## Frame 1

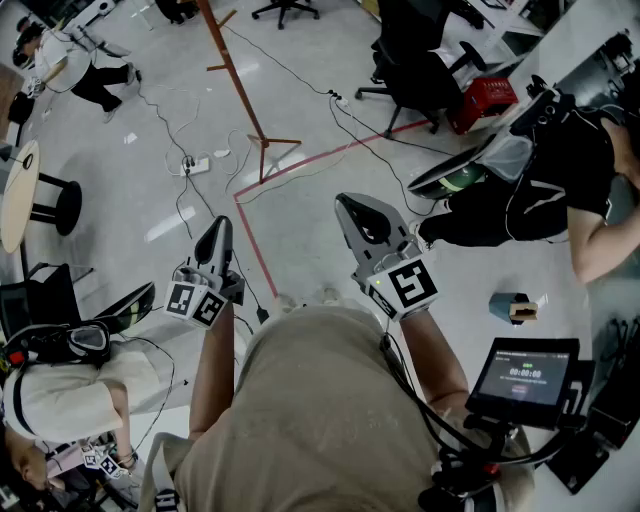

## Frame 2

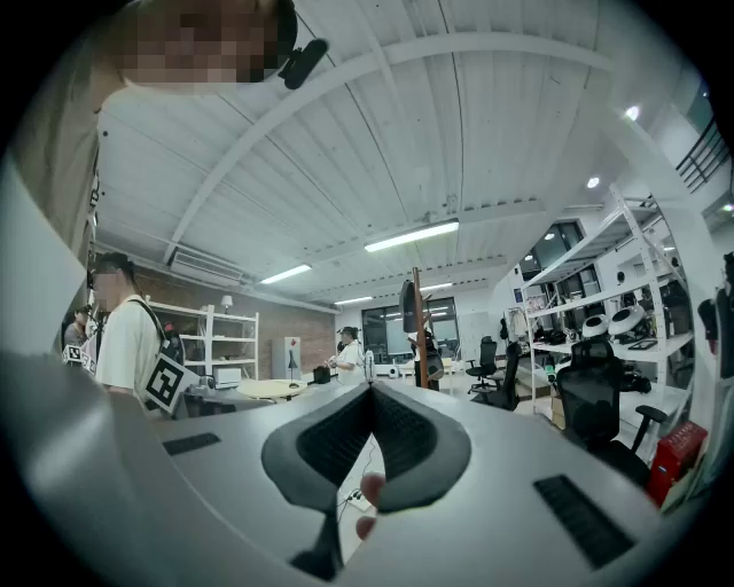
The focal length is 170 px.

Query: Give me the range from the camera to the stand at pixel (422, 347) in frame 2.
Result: About 82 cm from the camera.
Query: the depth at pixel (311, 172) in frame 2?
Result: The depth is 142 cm.
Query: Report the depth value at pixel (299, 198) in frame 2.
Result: About 173 cm.
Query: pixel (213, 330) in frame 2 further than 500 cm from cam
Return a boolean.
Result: False
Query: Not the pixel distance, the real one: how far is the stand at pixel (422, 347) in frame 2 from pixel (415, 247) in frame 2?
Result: Somewhere around 252 cm.
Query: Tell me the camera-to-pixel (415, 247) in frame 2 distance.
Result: I'd estimate 300 cm.
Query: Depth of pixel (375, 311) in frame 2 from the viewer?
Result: 599 cm from the camera.
